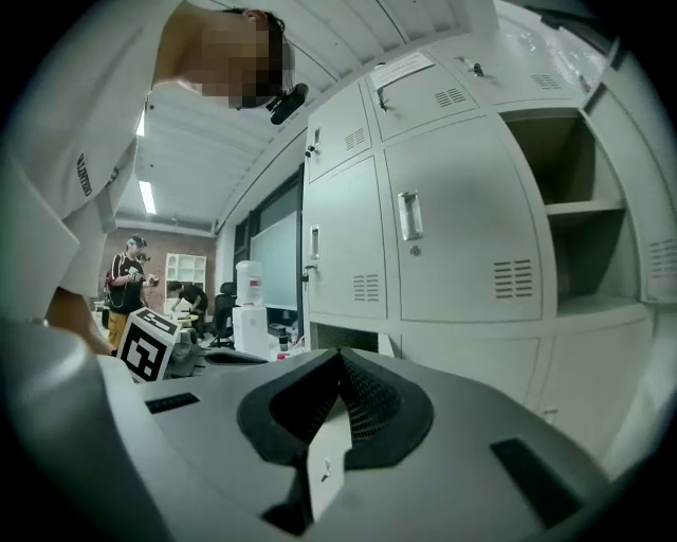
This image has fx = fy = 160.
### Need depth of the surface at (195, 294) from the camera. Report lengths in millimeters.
1944 millimeters

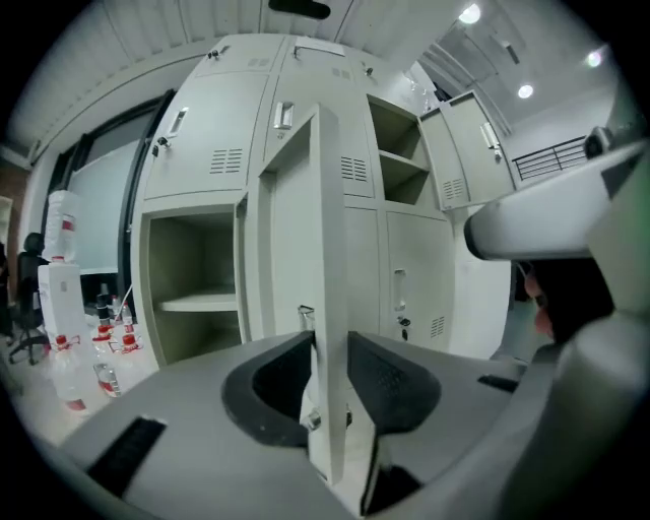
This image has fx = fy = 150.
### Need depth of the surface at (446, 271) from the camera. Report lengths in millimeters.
434 millimeters

